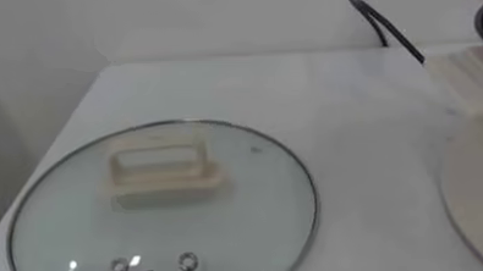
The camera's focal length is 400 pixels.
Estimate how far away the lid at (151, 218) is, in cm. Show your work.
Actual span ≈ 27.3 cm
Edge pixels: (13, 221), (317, 216)
Span in pixels = sqrt((317 - 13)^2 + (221 - 216)^2) = 304 px
Distance from the camera = focal length * actual span / span in pixels = 400 * 27.3 / 304 = 35.9 cm
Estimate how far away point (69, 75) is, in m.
0.67
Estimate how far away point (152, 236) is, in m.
0.34
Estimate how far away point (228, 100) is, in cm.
52.6
